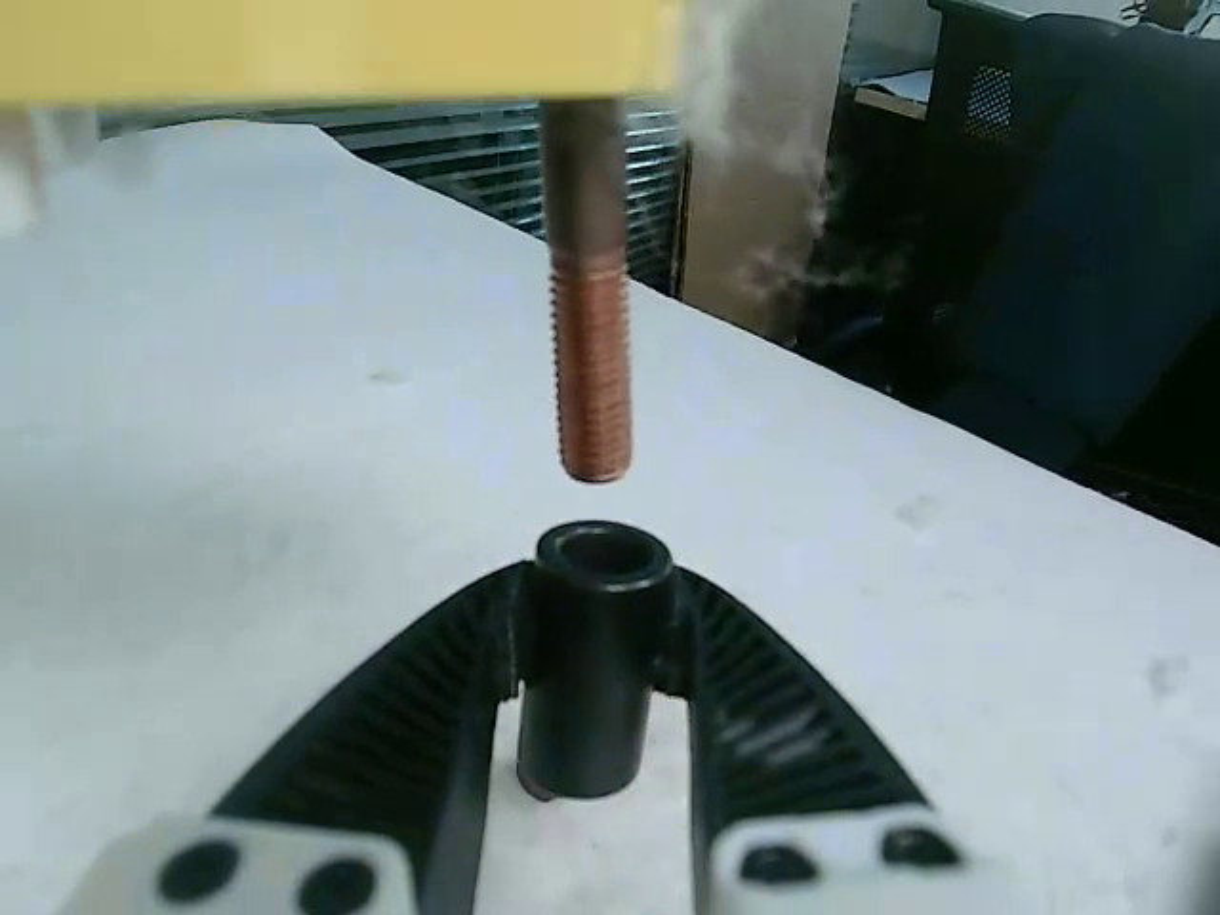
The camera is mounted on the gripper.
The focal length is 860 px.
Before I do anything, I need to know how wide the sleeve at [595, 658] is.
about 2.0 cm
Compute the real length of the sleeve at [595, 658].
about 4.2 cm
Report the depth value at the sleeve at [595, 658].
about 12.1 cm
